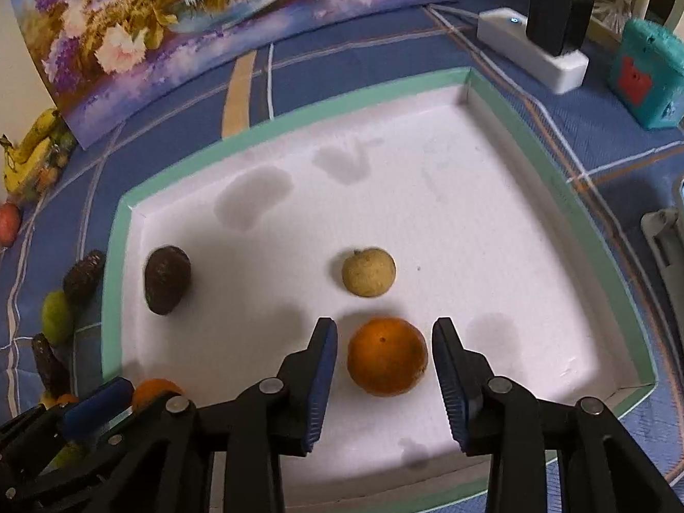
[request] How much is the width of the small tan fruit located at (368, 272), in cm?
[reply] Approximately 2.7cm.
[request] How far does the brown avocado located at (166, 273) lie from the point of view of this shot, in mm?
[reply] Approximately 154mm.
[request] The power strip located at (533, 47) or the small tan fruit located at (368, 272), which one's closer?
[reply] The small tan fruit.
